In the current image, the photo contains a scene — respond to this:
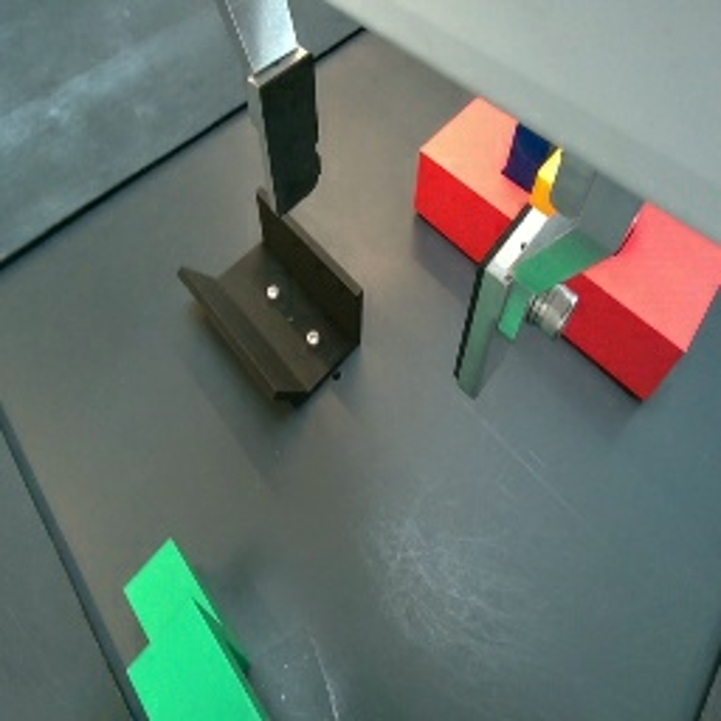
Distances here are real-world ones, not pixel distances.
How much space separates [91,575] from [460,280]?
0.326 meters

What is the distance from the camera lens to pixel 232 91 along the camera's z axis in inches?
19.15

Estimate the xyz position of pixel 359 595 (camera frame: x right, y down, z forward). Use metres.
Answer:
(0.004, 0.112, 0.277)

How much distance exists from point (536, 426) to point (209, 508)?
24.0 centimetres

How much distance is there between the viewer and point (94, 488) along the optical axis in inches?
12.05

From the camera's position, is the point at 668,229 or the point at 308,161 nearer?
the point at 308,161

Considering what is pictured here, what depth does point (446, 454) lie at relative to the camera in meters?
0.318

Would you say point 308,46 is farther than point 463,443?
Yes

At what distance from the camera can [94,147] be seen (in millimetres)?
423

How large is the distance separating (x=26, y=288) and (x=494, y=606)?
42.5 cm

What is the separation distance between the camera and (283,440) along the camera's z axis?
322 mm

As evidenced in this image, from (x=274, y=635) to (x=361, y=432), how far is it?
0.117m

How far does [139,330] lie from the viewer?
1.196 ft

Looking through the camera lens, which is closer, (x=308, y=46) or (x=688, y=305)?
(x=688, y=305)

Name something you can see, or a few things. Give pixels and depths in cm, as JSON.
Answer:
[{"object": "corner shows", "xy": [184, 643], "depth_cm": 17.4}]

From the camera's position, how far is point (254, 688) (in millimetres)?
255

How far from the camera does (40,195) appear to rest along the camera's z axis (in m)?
0.403

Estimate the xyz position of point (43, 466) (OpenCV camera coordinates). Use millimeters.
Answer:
(-222, 57, 313)
